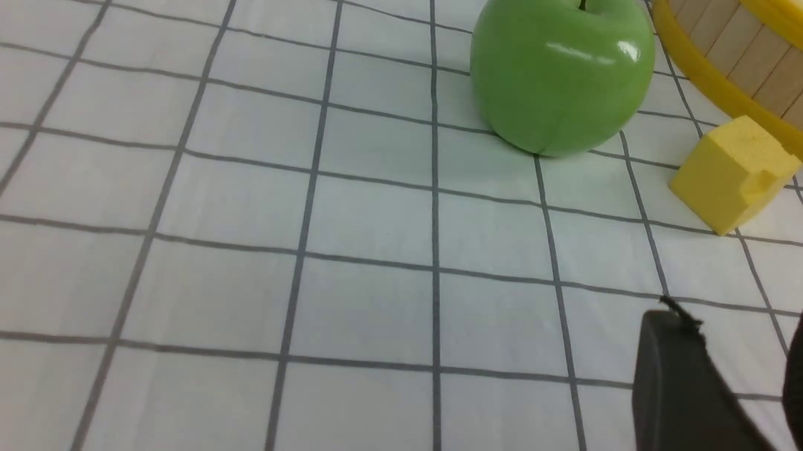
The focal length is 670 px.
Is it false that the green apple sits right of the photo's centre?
no
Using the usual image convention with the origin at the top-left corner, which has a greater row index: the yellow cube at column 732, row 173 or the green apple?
the yellow cube
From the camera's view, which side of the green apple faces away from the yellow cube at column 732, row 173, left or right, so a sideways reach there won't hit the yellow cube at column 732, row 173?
left
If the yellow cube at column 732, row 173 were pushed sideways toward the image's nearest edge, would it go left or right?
right
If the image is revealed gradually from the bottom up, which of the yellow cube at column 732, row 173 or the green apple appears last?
the green apple
